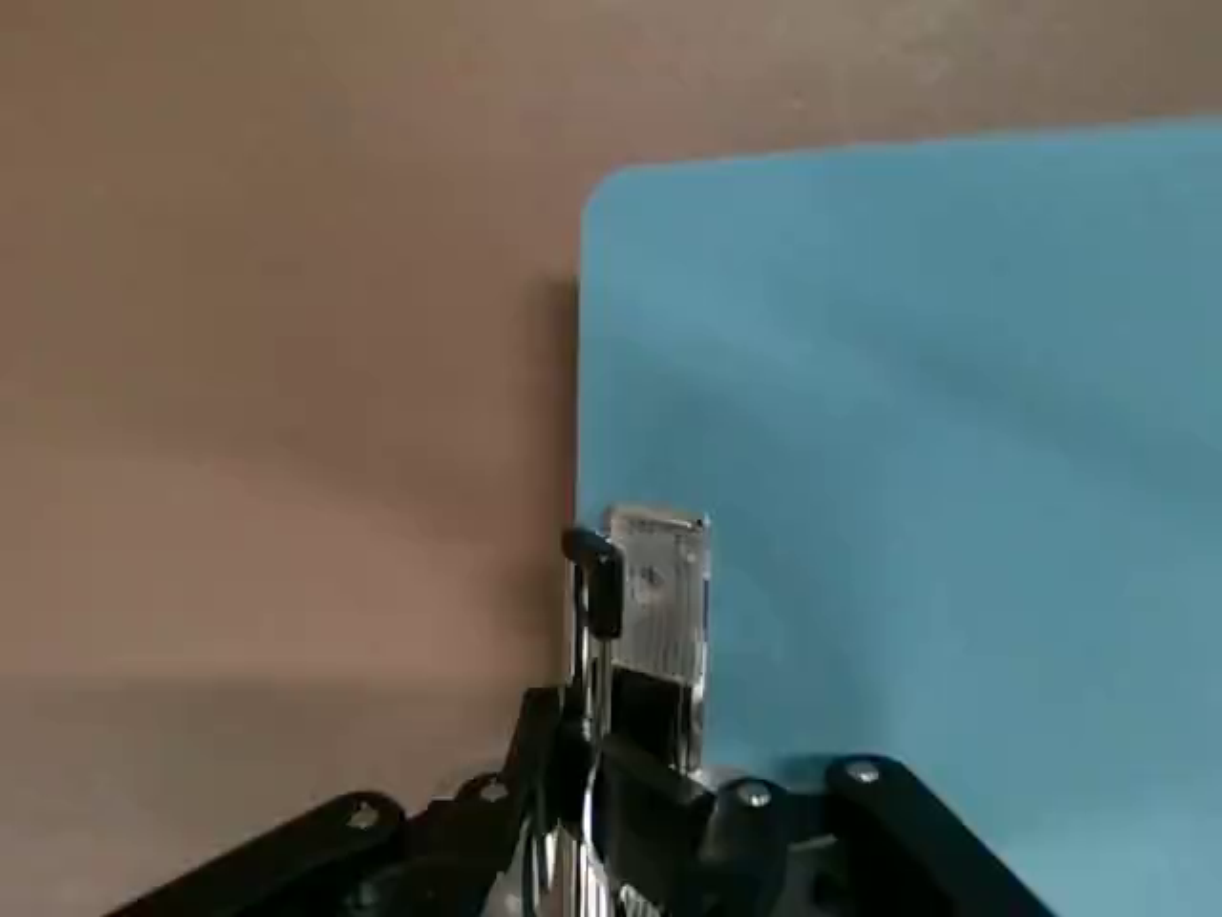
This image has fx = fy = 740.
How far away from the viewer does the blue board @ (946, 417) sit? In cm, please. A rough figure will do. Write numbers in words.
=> twelve centimetres
